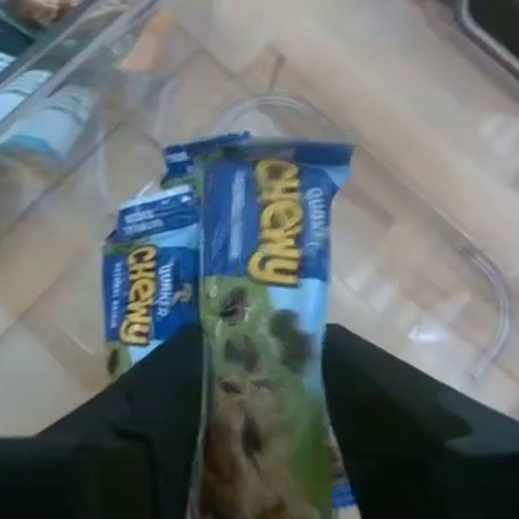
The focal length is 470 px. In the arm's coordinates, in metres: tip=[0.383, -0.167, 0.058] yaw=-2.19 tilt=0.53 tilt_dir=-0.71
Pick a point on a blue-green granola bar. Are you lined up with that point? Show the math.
Blue-green granola bar: pixel (263, 231)
Where the gripper would land: (263, 341)
Gap right in the picture ≈ -0.003 m
Gap up in the picture ≈ 0.023 m
Picture right, in the arm's axes = (cos(yaw), sin(yaw)) = (cos(-2.19), sin(-2.19)) = (-0.580, -0.814)
Picture up, in the arm's axes = (-sin(yaw), cos(yaw)) = (0.814, -0.580)
Move = gap right × picture right + gap up × picture up = -0.003 × (-0.580, -0.814) + 0.023 × (0.814, -0.580) = (0.020, -0.011) m
New position = tip + move = (0.383, -0.167) + (0.020, -0.011) = (0.403, -0.178) m
Length of the move = √(0.020² + (-0.011)²) = 0.023 m
Lined up (within 0.02 m)? 0.023 ≥ 0.02, so no
